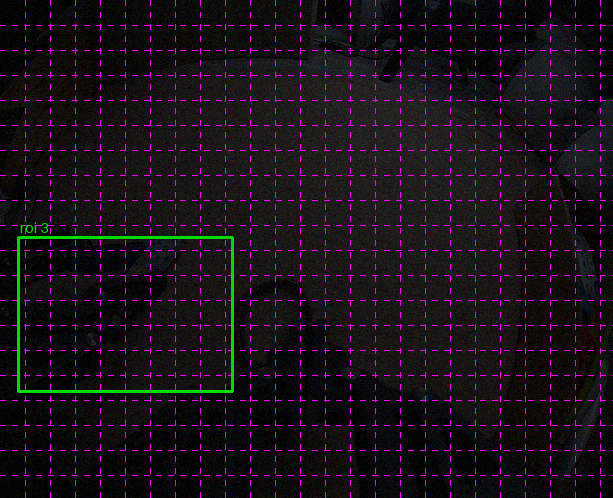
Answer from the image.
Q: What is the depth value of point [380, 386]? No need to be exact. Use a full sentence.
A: The camera is separated from point [380, 386] by 0.07 m.
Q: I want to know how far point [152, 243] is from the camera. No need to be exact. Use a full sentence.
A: The distance between the lens and point [152, 243] is 0.13 m.
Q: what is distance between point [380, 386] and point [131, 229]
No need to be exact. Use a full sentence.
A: Measured in 3D, the distance from point [380, 386] to point [131, 229] is 0.21 m.
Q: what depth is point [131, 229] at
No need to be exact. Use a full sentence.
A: In camera coordinates, point [131, 229] has a depth of 0.16 m.
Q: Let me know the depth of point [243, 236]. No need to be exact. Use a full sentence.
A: The depth of point [243, 236] is 0.15 m.
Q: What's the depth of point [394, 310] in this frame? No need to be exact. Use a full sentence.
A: In this image, the depth of point [394, 310] is roughly 0.14 m.
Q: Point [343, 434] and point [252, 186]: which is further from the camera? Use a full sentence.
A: When point [343, 434] and point [252, 186] are compared by camera distance, the farther is point [252, 186].
